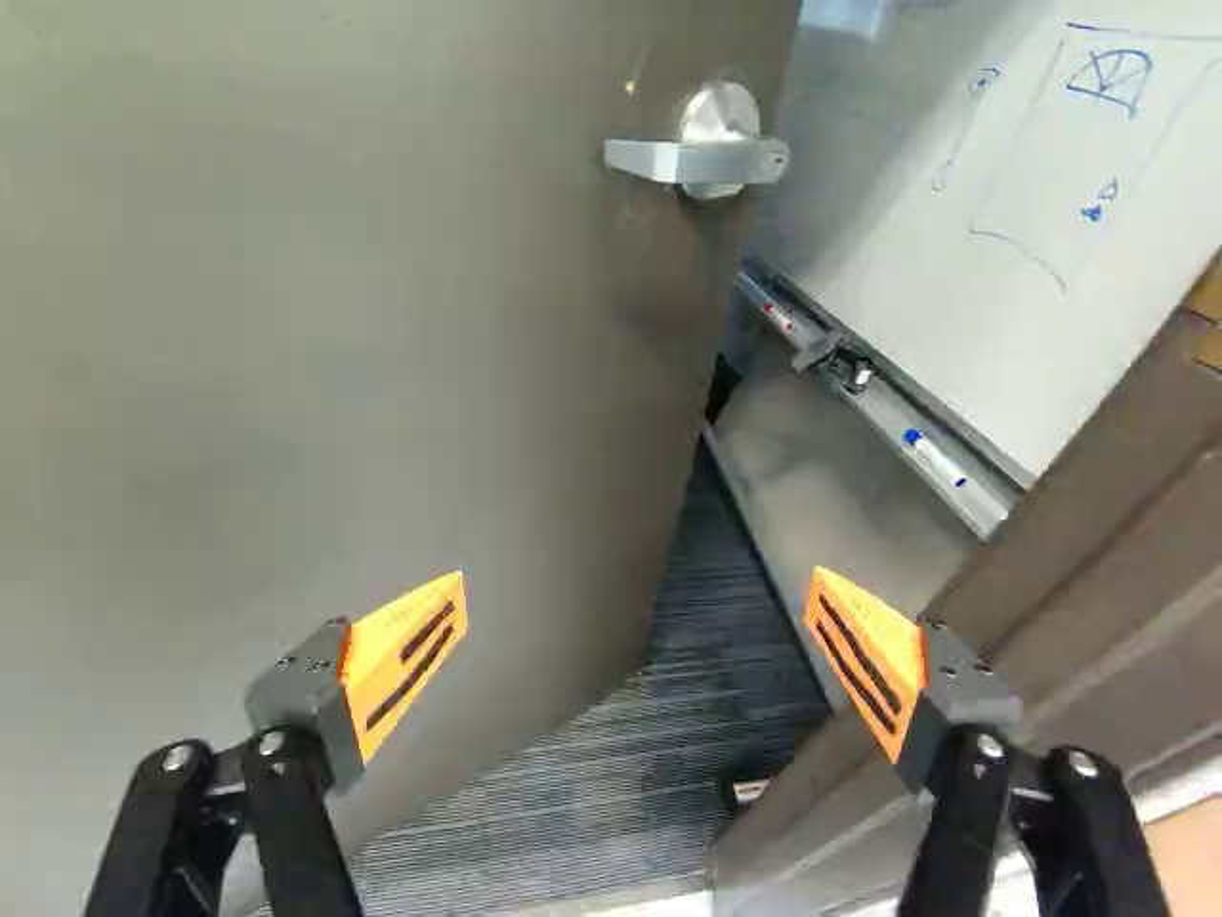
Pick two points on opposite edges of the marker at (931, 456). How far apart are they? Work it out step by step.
Physical span ≈ 12.0 cm
Opposite edges: (906, 431), (962, 487)
Apparent span = √((962 − 906)² + (487 − 431)²) = 79 px
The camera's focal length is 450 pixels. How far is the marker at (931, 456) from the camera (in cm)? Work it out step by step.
Distance from the camera = focal length × physical span ÷ apparent span = 450 × 12.0 ÷ 79 = 68.4 cm
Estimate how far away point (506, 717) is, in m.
0.784
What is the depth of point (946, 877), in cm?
7.8
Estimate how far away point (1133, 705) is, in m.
0.204
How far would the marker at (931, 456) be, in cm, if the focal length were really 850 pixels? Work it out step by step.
Distance from the camera = focal length × physical span ÷ apparent span = 850 × 12.0 ÷ 79 = 129.1 cm
